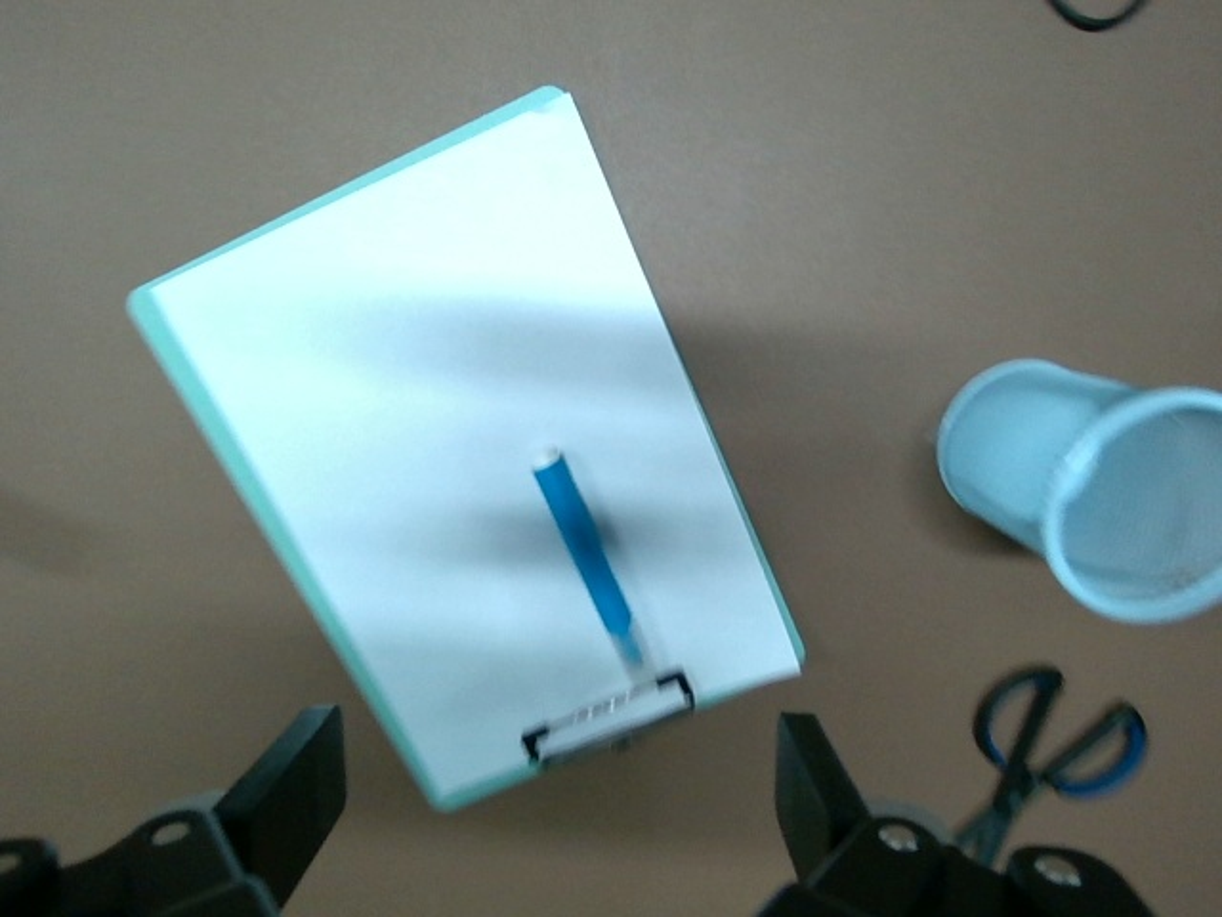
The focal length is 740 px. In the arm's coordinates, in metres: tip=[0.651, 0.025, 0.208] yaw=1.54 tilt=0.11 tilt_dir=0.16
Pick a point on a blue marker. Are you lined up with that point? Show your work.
Blue marker: at (554, 476)
Spot straight below the gripper: (580, 492)
Gap right in the image ≈ -0.012 m
Gap up in the image ≈ 0.010 m
Image right, in the arm's axes = (cos(yaw), sin(yaw)) = (cos(1.54), sin(1.54)) = (0.031, 1.000)
Image up, in the arm's axes = (-sin(yaw), cos(yaw)) = (-1.000, 0.031)
Move = gap right × image right + gap up × image up = -0.012 × (0.031, 1.000) + 0.010 × (-1.000, 0.031) = (-0.010, -0.012) m
Goal = tip + move = (0.651, 0.025) + (-0.010, -0.012) = (0.641, 0.013) m
Length of the move = √((-0.010)² + (-0.012)²) = 0.016 m
Lined up (within 0.02 m)? 0.016 < 0.02, so yes
